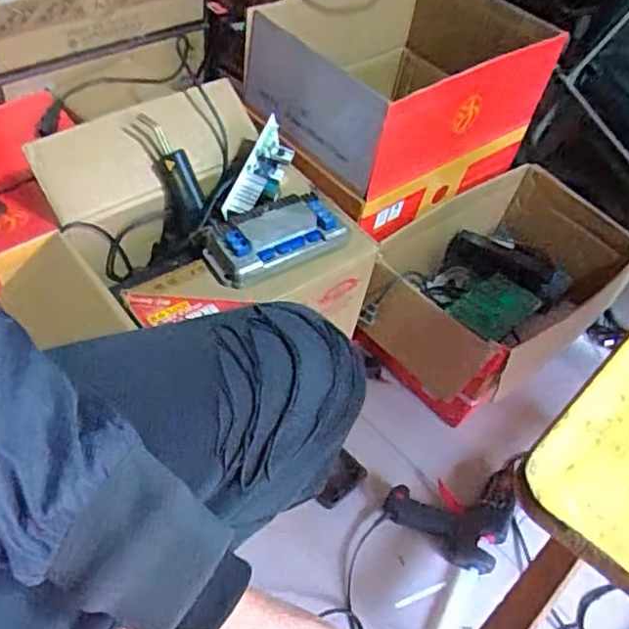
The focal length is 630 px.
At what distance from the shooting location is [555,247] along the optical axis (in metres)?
1.148

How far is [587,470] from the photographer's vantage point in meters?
0.328

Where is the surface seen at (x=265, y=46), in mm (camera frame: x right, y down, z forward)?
(-70, -368, 902)

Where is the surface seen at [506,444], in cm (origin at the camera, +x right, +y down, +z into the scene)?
(29.2, 20.1, 97.7)

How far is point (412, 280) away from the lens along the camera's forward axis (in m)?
0.894

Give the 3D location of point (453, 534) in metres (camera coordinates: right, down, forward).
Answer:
(0.189, 0.301, 0.854)

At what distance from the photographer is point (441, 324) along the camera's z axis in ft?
2.865

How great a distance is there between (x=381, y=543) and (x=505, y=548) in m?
0.169

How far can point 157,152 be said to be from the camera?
81.0cm

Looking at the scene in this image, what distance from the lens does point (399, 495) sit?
88.3 centimetres

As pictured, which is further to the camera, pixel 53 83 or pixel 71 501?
pixel 53 83

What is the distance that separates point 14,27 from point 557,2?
3.452 ft

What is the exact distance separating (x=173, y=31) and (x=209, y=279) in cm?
47.9

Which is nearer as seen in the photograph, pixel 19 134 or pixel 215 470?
pixel 215 470

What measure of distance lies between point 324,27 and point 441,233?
36.3cm

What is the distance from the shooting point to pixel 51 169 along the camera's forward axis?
2.599 feet

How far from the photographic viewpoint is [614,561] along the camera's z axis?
295 mm

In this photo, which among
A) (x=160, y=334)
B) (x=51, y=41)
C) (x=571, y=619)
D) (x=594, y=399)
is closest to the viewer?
(x=594, y=399)

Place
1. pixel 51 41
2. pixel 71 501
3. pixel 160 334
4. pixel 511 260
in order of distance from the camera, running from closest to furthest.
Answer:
pixel 71 501, pixel 160 334, pixel 51 41, pixel 511 260

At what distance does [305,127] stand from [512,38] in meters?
0.395

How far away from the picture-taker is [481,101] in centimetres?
91.6

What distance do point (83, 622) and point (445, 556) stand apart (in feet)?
1.981

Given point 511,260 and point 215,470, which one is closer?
point 215,470
